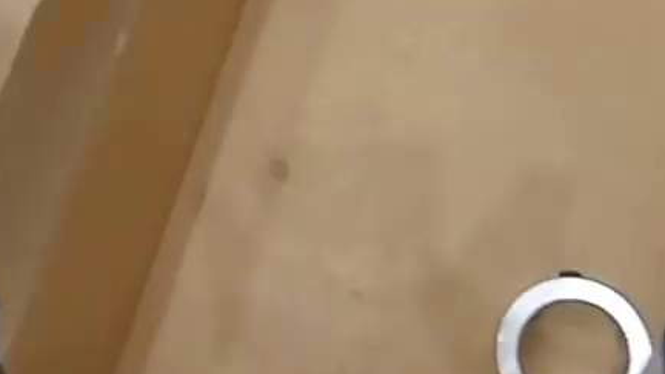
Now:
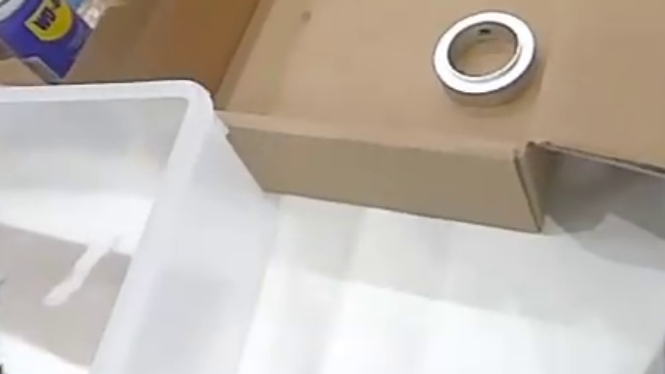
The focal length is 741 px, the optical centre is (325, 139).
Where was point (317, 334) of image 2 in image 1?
out of view
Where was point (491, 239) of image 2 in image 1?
out of view
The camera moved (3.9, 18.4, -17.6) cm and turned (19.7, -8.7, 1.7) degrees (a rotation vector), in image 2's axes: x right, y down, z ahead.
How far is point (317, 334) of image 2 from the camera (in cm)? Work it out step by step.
In image 1: out of view, so can't triangulate
Depth ≈ 33.3 cm
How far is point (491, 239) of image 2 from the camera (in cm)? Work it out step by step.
In image 1: out of view, so can't triangulate
Depth ≈ 32.7 cm
